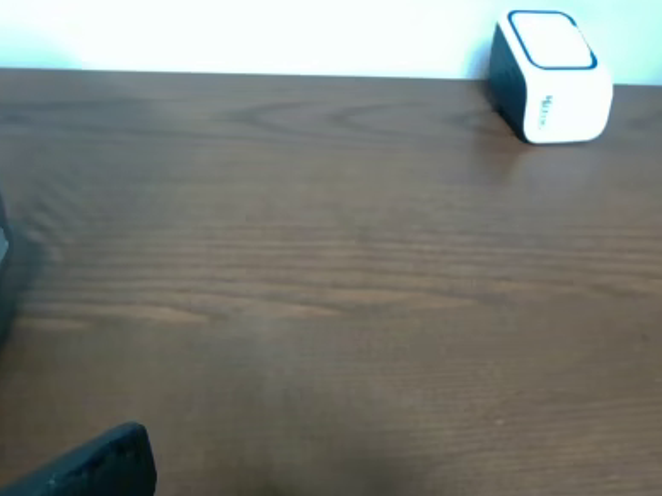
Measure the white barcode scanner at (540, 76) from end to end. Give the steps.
Actual span ~ 11.8 cm
Endpoints: (488, 76), (609, 76)
Span in pixels = 609 - 488 = 121 px
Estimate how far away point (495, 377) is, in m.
0.30
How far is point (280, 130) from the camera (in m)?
0.49
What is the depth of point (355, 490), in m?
0.25
